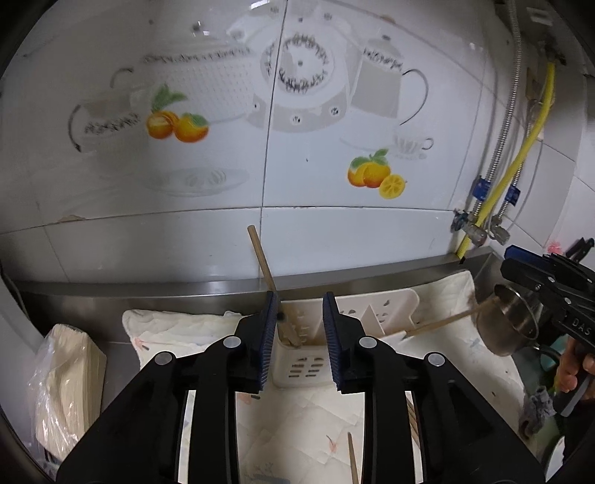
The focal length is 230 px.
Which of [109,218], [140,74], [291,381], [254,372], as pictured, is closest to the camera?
[254,372]

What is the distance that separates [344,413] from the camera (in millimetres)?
258

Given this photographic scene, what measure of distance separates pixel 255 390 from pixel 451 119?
0.382 meters

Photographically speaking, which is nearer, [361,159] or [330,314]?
[330,314]

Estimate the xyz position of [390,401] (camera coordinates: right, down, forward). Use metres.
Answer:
(0.026, 0.045, 0.049)

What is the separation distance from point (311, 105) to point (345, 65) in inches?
2.38

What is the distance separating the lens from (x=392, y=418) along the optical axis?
0.043 metres

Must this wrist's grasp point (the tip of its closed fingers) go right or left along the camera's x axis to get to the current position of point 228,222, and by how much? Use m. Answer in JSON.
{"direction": "left", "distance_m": 0.083}

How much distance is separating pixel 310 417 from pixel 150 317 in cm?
25.5

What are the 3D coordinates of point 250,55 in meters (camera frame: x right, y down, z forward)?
(-0.046, -0.172, 0.158)

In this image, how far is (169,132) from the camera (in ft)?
0.586

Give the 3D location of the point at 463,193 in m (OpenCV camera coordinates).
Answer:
(0.310, -0.089, 0.346)

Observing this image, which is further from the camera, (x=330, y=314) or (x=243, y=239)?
(x=243, y=239)

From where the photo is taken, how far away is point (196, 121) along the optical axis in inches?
7.16

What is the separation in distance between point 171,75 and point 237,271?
9.94 inches

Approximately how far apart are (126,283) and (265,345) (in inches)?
11.56

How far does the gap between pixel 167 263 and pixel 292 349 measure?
0.191 meters

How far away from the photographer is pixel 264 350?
79 millimetres

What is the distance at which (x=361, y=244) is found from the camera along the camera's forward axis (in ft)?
1.117

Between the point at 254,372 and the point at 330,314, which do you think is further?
the point at 330,314

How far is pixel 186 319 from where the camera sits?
0.261 meters

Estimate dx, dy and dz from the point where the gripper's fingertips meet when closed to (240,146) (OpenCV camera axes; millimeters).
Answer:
(-60, -129, 81)

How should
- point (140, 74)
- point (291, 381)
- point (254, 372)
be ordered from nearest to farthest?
point (254, 372) < point (140, 74) < point (291, 381)

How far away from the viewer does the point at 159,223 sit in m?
0.230

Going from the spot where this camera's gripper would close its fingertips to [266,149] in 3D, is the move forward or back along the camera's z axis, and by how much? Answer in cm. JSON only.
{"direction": "forward", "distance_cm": 9.1}

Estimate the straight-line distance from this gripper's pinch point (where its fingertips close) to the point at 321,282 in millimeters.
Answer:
205

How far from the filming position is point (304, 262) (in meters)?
0.328
